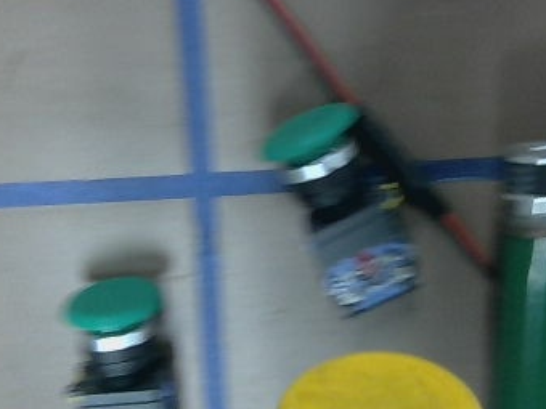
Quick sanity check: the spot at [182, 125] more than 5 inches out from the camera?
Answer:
yes
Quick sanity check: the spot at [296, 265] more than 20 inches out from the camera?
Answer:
no
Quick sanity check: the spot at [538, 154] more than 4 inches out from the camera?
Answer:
yes
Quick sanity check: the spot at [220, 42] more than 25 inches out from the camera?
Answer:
no
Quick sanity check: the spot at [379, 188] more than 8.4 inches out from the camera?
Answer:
yes
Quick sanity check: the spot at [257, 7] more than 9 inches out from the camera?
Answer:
yes
